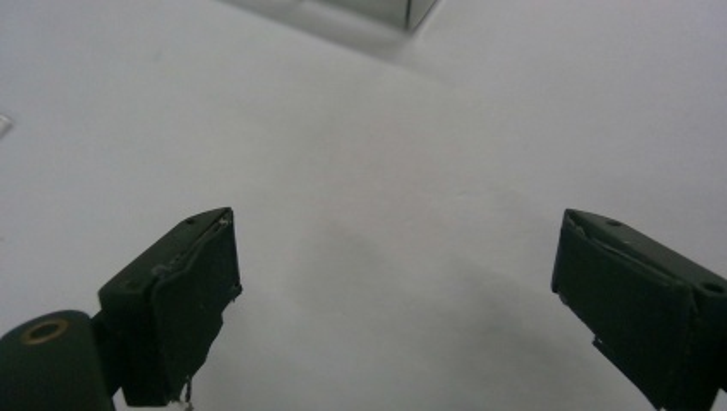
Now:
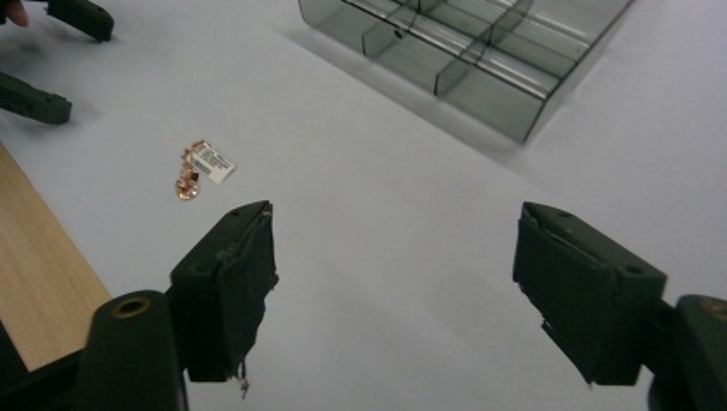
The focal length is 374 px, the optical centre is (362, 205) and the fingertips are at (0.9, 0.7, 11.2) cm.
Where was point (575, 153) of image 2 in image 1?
[474, 34]
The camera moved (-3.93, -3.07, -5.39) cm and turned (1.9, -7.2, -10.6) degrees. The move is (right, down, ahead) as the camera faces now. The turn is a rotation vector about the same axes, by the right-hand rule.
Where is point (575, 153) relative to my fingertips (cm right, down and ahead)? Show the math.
Same point in image 1: (474, 34)
Lens distortion: small
Corrected for the turn = (474, 34) rotated by (-1.9, 7.2, 10.6) degrees = (556, 69)
Shift in y = 69 − 153 = -84 px
Pixels from centre = 69 − 205 = -136 px
Depth = (focal length × move down − pixels from centre × move ahead) / shift = (374 × (-3.07) − (-136) × (-5.39)) / (-84) = (-1148.18 − 733.04) / (-84) = -1881.22 / (-84) = 22.4 cm
Right of the camera = (x − centre x) × depth / focal length = (575 − 362) × 22.4 / 374 = 12.8 cm
Down from the camera = (y − centre y) × depth / focal length = (153 − 205) × 22.4 / 374 = -3.1 cm
Offset = (right, down, depth) − fingertips = (12.8, -3.1, 22.4) − (0.9, 0.7, 11.2) = (11.9, -3.8, 11.2) cm
Between the fingers? no
